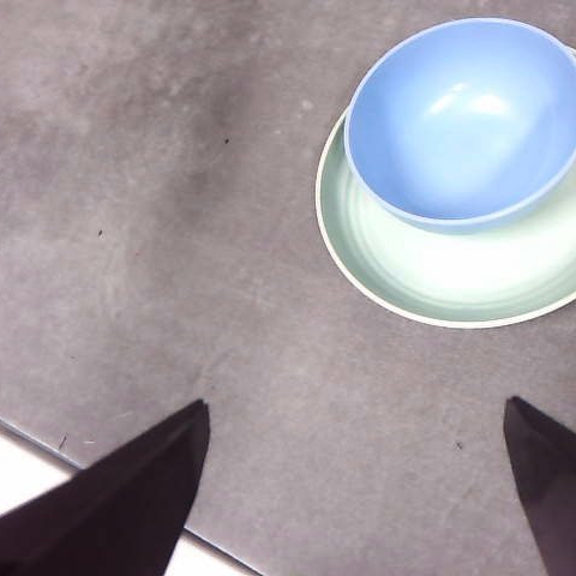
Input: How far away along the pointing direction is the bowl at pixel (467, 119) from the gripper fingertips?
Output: Around 286mm forward.
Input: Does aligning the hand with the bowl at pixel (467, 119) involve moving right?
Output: Yes.
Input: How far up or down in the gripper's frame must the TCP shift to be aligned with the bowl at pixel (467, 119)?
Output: Go 44mm up.
